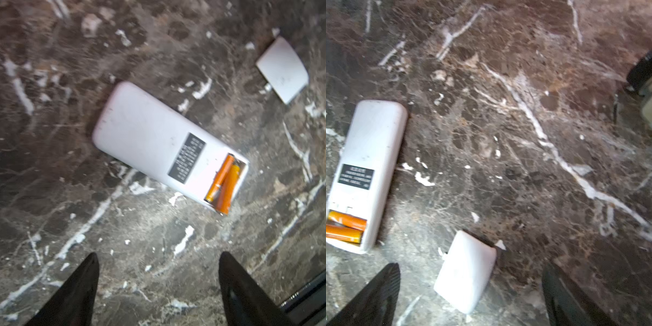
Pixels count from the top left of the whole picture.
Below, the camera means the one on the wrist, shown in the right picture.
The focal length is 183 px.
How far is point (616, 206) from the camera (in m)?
0.132
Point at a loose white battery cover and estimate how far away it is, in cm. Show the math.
Pixel: (465, 282)
Endpoints: (443, 262), (486, 283)
Span in pixels = sqrt((486 - 443)**2 + (283 - 262)**2) = 48 px
True span ~ 3.7 cm
Depth = focal length * true span / span in pixels = 183 * 3.7 / 48 = 14.1 cm
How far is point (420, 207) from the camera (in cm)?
16.7
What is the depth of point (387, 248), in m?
0.166
